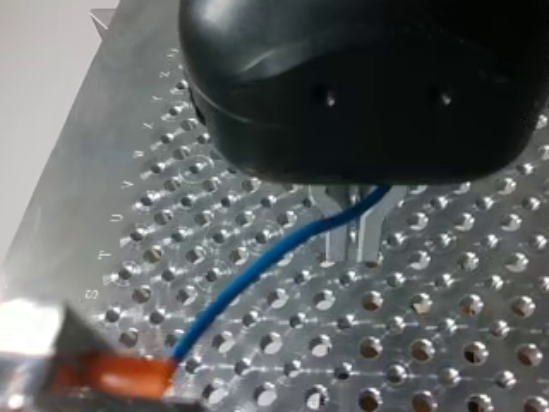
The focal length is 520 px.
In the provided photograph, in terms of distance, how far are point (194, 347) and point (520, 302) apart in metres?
0.134

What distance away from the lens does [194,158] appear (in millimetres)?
273

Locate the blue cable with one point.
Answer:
(254, 270)

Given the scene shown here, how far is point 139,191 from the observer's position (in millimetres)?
267

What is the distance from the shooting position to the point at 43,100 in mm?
335

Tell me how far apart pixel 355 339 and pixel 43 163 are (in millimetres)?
201

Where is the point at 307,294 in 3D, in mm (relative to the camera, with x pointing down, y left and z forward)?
(38, -14, 221)

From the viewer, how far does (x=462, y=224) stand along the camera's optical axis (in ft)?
0.757

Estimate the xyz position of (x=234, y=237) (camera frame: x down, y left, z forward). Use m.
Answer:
(0.015, 0.019, 0.243)

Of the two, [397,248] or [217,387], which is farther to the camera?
[397,248]

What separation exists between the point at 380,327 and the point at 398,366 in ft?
0.057

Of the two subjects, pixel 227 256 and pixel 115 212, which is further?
pixel 115 212

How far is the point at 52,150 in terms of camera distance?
11.48 inches

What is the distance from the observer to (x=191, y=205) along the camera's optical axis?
25.7 centimetres

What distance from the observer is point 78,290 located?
0.239 m

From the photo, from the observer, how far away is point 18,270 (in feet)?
0.819

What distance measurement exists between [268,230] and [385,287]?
2.36 inches

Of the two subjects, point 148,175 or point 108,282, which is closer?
point 108,282
